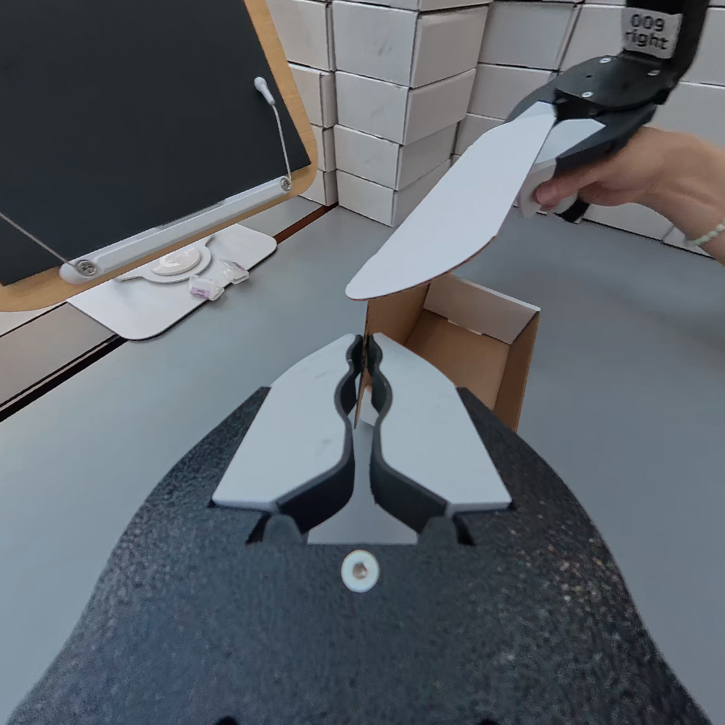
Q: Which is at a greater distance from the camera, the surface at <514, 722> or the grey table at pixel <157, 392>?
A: The grey table at pixel <157, 392>
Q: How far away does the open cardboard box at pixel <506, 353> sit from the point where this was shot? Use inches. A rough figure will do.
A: 12 inches
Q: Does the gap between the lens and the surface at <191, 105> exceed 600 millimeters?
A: No
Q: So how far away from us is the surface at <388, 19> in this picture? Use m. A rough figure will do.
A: 0.30 meters
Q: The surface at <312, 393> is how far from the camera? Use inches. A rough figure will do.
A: 4 inches
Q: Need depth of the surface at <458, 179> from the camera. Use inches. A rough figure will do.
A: 7 inches
